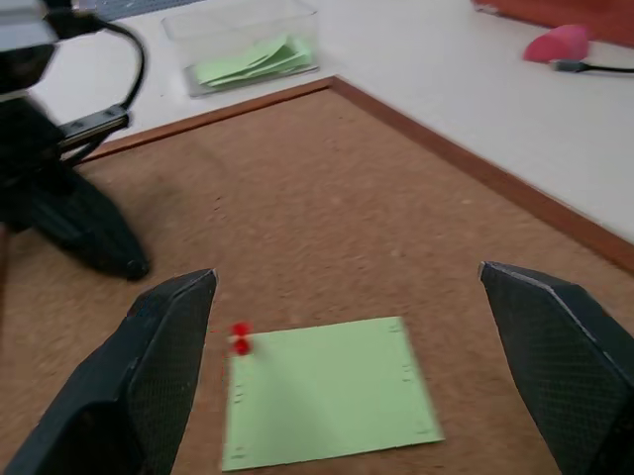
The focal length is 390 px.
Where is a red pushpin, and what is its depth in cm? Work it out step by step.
Location: (240, 342)
Edges: (240, 322), (242, 354)
Size in pixels = sqrt((242 - 240)**2 + (354 - 322)**2) = 32 px
Actual size ~ 1.3 cm
Distance = focal length * actual size / size in pixels = 390 * 1.3 / 32 = 15.8 cm
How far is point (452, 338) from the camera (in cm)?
15.5
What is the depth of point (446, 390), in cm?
14.0
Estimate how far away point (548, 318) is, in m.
0.074
